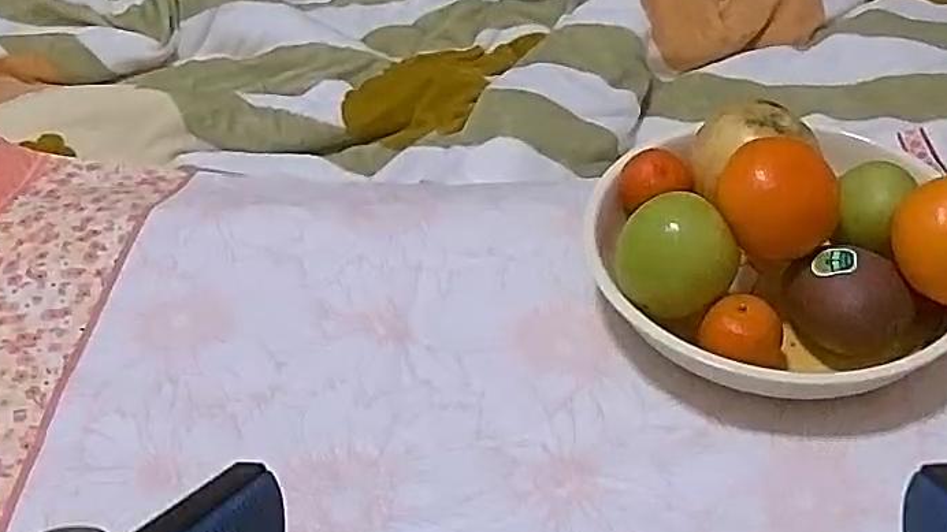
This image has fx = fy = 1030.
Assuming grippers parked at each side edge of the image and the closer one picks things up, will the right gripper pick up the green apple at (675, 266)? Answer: yes
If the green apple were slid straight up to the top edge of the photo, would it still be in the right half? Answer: yes
